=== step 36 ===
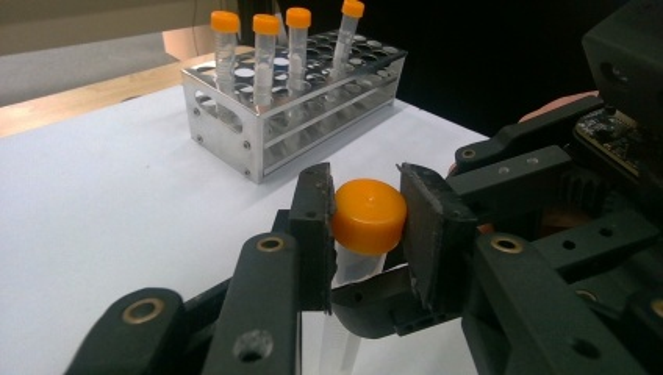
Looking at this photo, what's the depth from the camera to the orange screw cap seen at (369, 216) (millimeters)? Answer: 95
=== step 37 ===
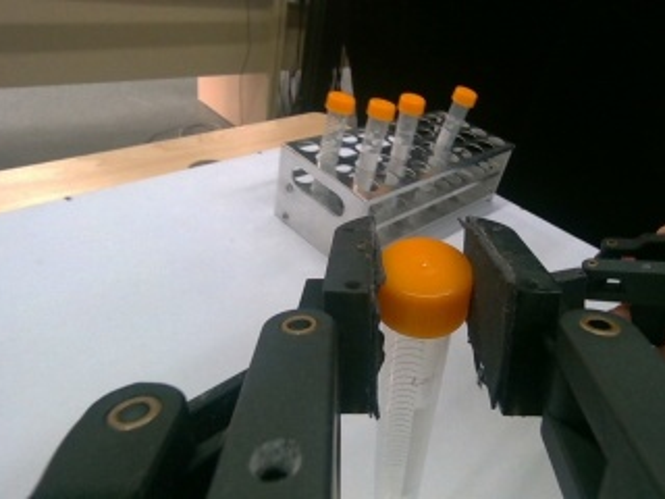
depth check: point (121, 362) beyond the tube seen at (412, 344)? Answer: Yes
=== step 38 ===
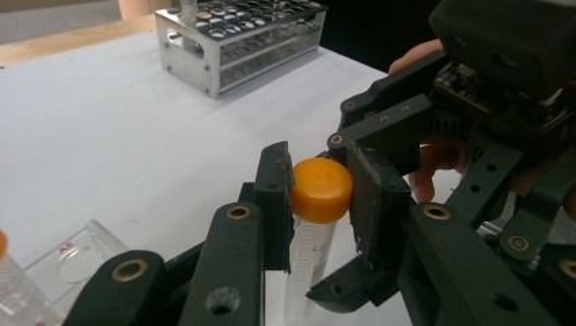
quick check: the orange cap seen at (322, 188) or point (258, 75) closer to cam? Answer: orange cap seen at (322, 188)
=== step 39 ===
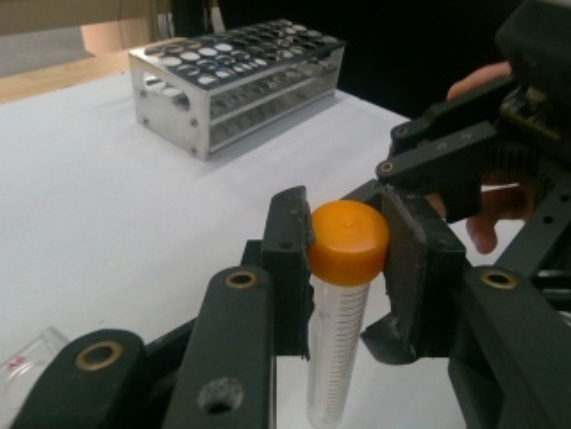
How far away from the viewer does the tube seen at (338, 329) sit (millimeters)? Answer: 110
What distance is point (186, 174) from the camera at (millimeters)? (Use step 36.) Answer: 309
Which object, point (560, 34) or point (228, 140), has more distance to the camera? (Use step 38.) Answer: point (228, 140)
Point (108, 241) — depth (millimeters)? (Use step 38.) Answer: 144
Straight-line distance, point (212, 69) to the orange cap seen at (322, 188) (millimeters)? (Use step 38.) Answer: 287
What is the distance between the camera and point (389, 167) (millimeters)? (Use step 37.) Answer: 386
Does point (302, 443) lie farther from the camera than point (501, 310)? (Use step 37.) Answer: No
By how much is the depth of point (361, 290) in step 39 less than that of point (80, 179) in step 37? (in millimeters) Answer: 366
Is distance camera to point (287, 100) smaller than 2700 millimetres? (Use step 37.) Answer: Yes
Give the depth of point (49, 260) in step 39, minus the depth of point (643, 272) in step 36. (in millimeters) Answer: 185
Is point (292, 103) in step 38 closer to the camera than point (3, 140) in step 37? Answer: Yes
